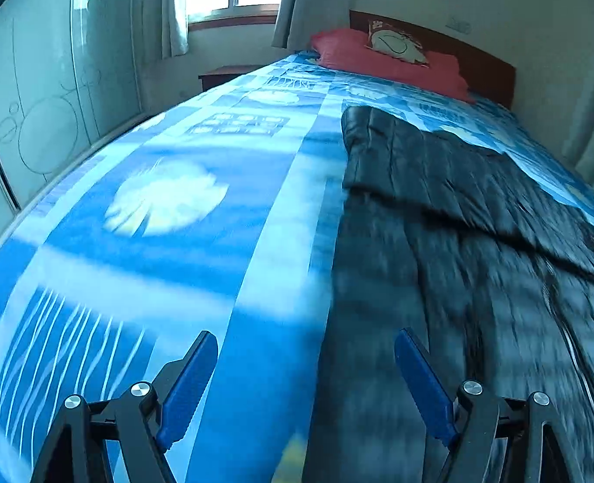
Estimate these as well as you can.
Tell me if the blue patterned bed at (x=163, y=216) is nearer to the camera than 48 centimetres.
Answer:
Yes.
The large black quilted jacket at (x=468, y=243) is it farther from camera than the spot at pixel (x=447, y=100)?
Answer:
No.
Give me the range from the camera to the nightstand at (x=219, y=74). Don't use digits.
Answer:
One hundred thirty-six centimetres.
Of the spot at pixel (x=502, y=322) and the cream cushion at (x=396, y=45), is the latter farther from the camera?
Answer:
Yes.
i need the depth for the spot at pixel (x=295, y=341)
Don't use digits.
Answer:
Sixteen centimetres.
